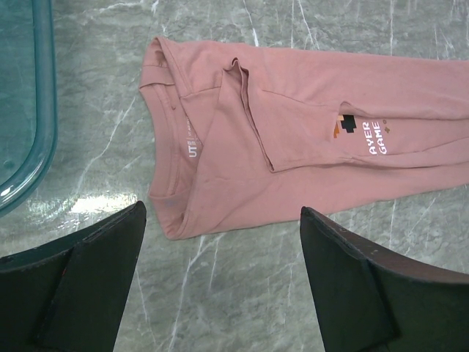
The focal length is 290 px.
how much further forward from the jaw tips to the fabric near [267, 131]

8.3 inches

If I wanted my jaws lined up with the fabric near [267, 131], how far would I slide sideways?

right: 1.9 inches

